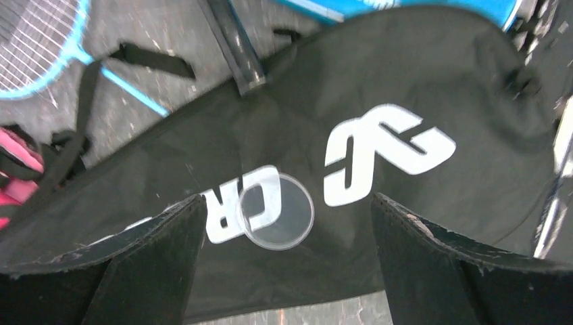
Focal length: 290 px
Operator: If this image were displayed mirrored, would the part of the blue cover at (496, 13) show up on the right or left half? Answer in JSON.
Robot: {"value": "left"}
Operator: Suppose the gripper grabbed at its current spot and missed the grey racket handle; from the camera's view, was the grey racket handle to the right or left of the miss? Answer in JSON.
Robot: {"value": "left"}
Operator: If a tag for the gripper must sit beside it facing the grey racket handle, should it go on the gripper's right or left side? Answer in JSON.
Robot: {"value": "left"}
